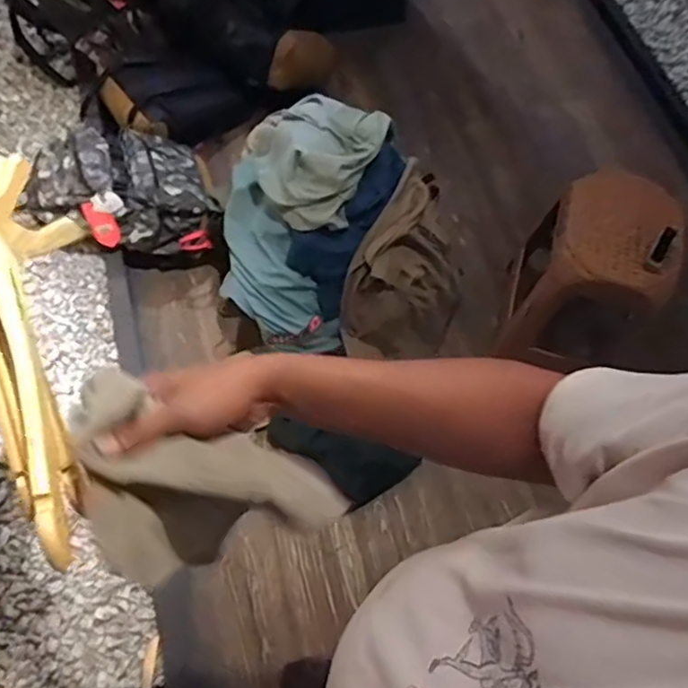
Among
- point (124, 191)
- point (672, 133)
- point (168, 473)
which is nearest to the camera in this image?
point (168, 473)

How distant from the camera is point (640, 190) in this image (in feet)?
4.63

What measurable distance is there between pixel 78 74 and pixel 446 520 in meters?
1.71

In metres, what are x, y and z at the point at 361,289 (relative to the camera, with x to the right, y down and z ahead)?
(0.040, -0.125, 1.437)

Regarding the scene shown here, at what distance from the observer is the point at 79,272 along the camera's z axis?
1.64 meters

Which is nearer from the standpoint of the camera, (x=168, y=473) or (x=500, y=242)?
(x=168, y=473)

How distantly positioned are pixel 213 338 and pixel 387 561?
0.73m

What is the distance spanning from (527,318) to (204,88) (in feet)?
3.71

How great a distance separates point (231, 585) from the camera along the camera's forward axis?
1.42m

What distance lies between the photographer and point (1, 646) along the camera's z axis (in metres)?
1.26

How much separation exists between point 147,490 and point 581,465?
31.1 centimetres

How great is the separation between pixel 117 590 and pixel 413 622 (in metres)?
1.09

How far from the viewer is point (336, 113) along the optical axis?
1408 mm

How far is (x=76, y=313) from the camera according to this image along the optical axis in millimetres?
1609

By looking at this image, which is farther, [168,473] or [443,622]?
[168,473]

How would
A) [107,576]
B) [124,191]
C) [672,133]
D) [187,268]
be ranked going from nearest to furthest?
1. [107,576]
2. [124,191]
3. [187,268]
4. [672,133]

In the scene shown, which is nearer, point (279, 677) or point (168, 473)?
point (168, 473)

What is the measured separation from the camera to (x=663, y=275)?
52.70 inches

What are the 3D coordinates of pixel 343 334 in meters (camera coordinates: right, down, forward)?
(-0.003, -0.024, 1.547)

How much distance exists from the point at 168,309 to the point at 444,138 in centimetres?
98.1

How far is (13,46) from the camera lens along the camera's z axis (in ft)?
6.42

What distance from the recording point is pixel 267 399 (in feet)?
1.65

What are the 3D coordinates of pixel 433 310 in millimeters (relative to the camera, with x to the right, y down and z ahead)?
(228, -85, 1609)
